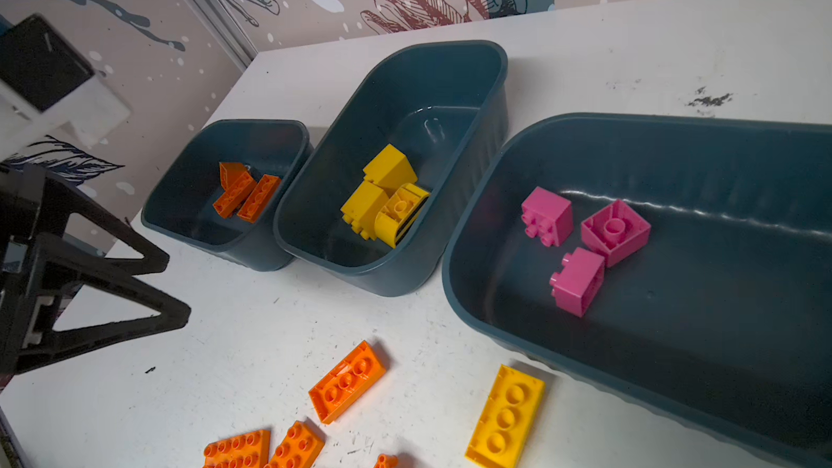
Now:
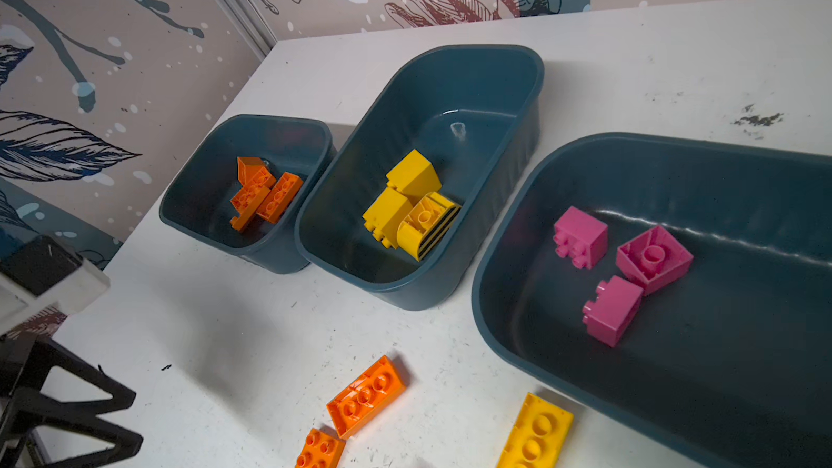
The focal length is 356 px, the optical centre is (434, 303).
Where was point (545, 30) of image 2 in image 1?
[513, 29]
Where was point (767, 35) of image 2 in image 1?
[715, 23]
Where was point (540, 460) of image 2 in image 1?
[515, 428]
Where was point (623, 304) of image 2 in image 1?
[587, 273]
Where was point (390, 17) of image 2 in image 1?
[366, 25]
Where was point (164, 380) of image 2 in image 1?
[148, 383]
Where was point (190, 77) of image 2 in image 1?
[172, 89]
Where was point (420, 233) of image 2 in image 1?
[396, 222]
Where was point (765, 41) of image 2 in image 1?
[714, 29]
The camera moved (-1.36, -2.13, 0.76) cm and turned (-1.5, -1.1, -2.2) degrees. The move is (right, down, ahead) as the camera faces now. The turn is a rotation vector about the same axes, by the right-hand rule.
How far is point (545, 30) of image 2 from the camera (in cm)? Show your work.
In image 1: (513, 29)
Lens distortion: small, but non-square pixels can throw off triangulation
Depth ~ 41.3 cm
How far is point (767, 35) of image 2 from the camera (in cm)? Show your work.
In image 1: (715, 23)
Lens distortion: small, but non-square pixels can throw off triangulation
Depth ~ 30.0 cm
